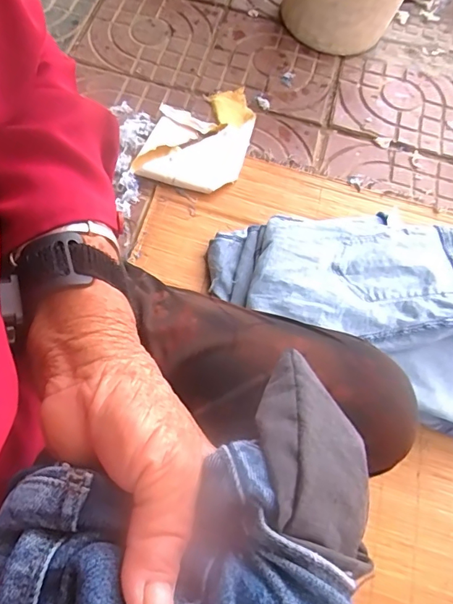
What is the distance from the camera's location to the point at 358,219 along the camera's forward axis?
94.7 centimetres

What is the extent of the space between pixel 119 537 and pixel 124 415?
0.157 feet

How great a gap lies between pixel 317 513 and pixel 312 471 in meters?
0.015

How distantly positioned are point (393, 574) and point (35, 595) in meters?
0.697

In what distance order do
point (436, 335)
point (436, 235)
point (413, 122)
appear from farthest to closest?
1. point (413, 122)
2. point (436, 235)
3. point (436, 335)

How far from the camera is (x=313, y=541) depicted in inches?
7.06

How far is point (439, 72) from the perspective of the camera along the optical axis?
1169 millimetres

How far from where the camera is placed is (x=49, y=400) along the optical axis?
0.203m

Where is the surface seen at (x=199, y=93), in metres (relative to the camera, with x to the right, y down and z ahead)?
(-0.067, -0.473, 1.034)

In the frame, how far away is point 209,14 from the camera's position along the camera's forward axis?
3.724ft

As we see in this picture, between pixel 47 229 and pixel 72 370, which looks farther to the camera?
pixel 47 229

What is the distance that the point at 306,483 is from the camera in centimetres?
18.4

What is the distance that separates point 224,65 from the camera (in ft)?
3.514

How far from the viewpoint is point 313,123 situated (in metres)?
1.064

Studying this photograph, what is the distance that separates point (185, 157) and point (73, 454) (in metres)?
0.839

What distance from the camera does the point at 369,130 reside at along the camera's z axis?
107.3 centimetres

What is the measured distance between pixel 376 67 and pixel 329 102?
170 mm

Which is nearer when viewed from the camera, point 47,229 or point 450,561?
point 47,229

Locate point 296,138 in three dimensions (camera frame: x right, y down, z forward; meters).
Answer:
(0.147, -0.363, 1.045)

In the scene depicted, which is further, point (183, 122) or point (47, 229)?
point (183, 122)

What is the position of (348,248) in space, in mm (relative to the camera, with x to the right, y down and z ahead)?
(199, -91, 812)

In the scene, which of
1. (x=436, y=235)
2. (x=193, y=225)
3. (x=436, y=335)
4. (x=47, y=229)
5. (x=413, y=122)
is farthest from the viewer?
(x=413, y=122)

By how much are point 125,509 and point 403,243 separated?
72.6cm
